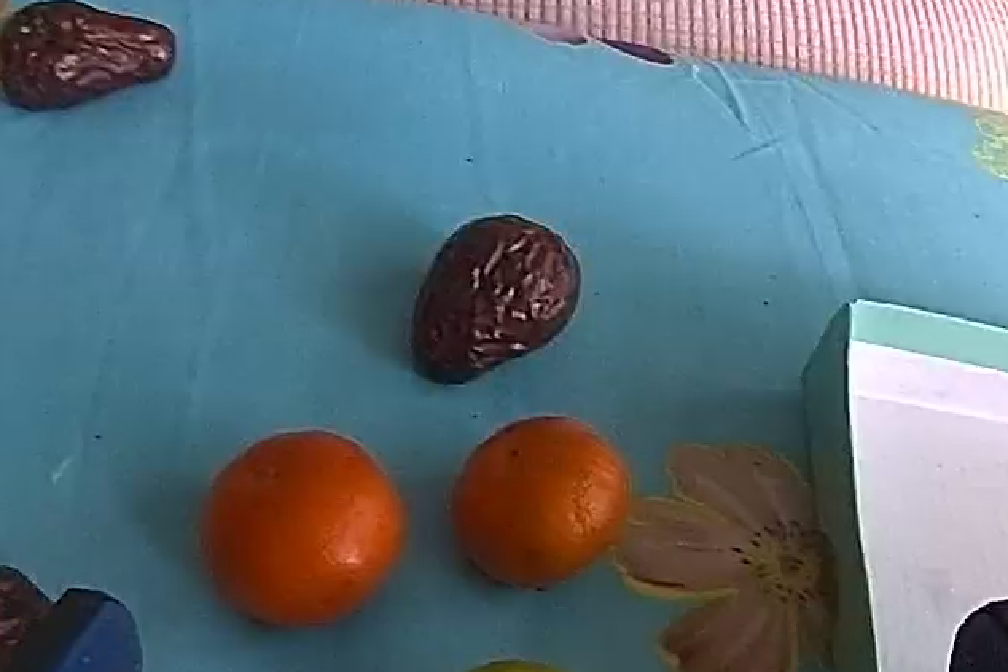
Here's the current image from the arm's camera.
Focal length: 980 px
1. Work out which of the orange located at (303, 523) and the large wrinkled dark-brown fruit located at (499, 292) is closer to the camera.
orange
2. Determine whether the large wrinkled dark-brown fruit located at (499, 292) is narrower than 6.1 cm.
Yes.
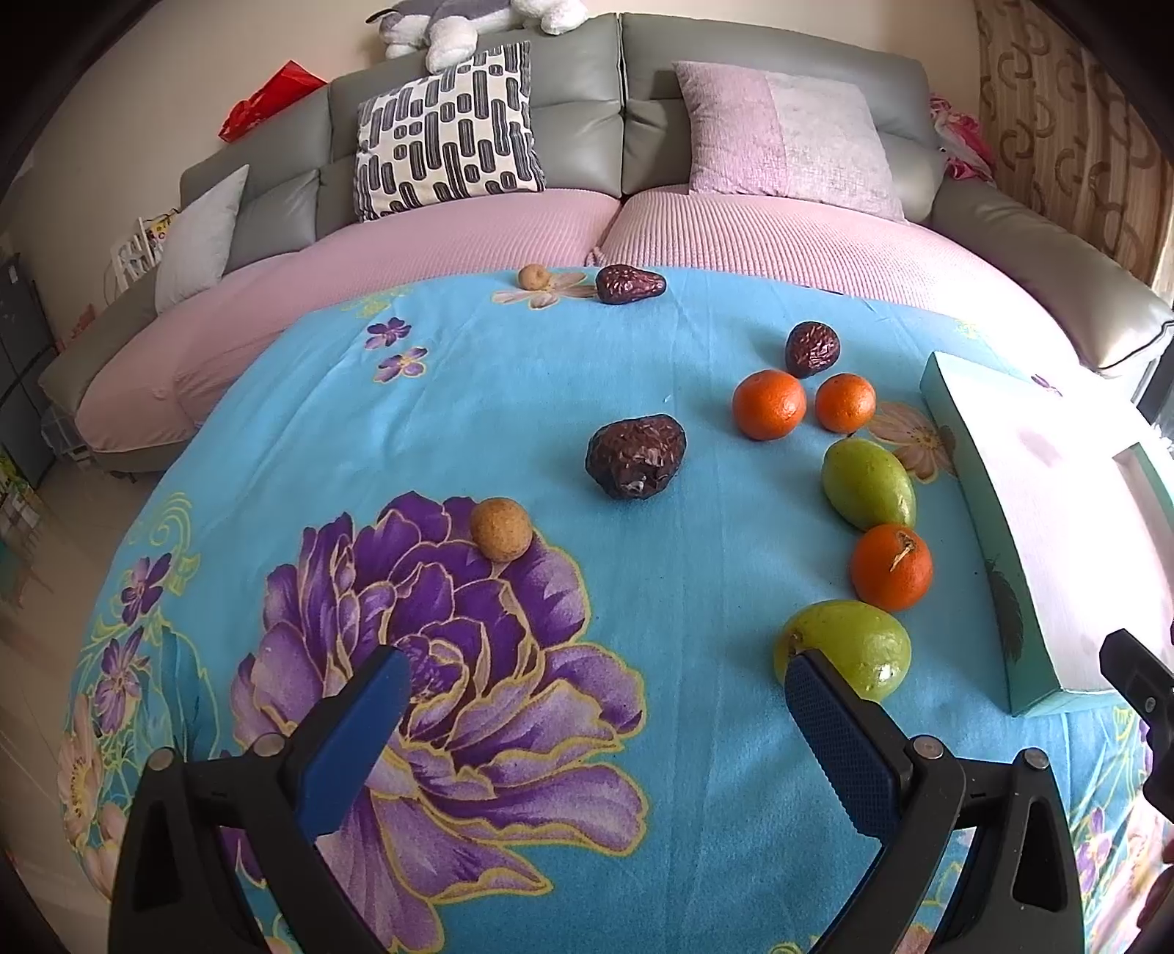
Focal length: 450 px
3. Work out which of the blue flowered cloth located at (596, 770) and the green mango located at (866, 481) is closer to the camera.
blue flowered cloth
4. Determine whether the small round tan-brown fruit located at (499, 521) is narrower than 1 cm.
No.
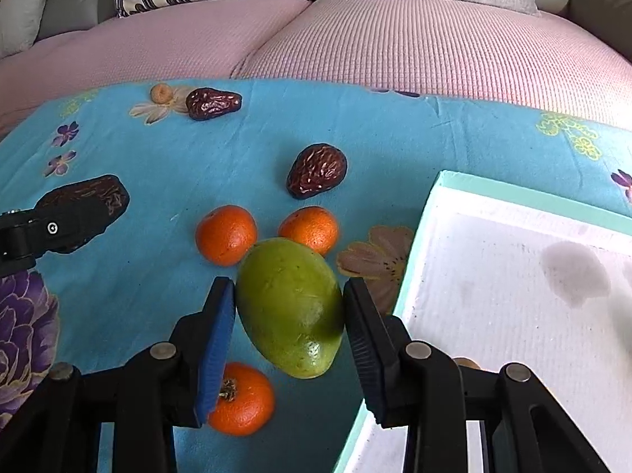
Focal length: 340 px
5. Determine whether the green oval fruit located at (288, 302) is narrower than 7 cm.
Yes.
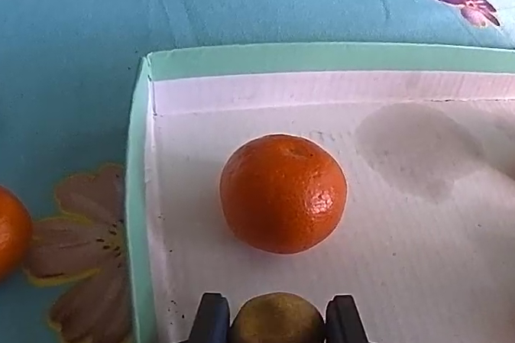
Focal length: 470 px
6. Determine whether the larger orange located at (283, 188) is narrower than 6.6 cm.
Yes.
